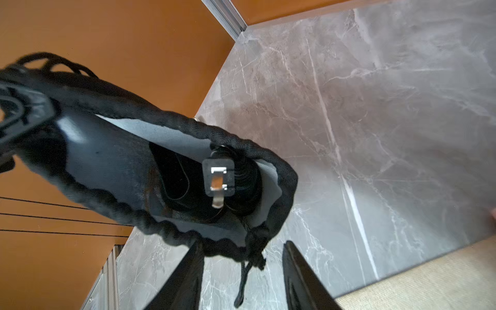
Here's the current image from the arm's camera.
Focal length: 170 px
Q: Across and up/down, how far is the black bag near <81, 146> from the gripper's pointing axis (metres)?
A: It's 0.101 metres to the left and 0.042 metres up in the gripper's frame.
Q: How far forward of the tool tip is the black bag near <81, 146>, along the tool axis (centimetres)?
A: Roughly 3.4 centimetres ahead of the tips.
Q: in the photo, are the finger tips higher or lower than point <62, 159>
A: The finger tips are lower in the photo.
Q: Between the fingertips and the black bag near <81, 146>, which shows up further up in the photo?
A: In the photo, the black bag near <81, 146> appears further up.
